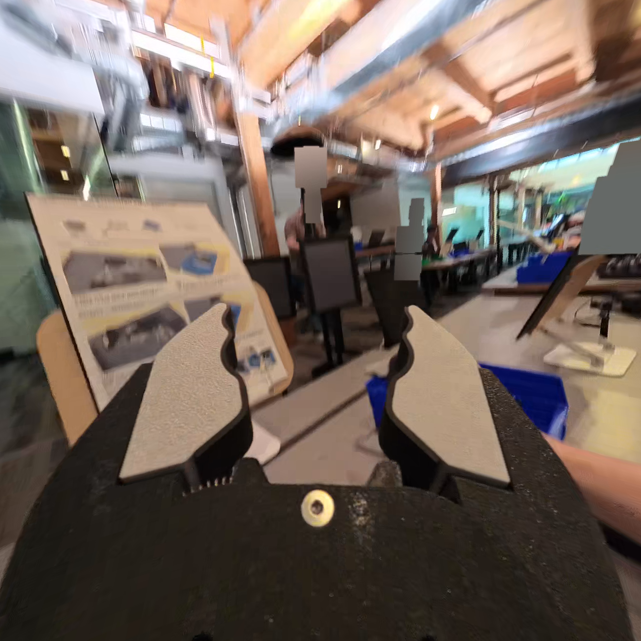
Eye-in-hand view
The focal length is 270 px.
Looking through the camera, the spot at pixel [572, 553] is about five centimetres away.
Relative to the camera, the spot at pixel [410, 110] sits at a depth of four hundred ninety-one centimetres.
The camera sees the spot at pixel [382, 428] at a depth of eight centimetres.
Measured from the camera, the spot at pixel [328, 293] is one hundred eleven centimetres away.
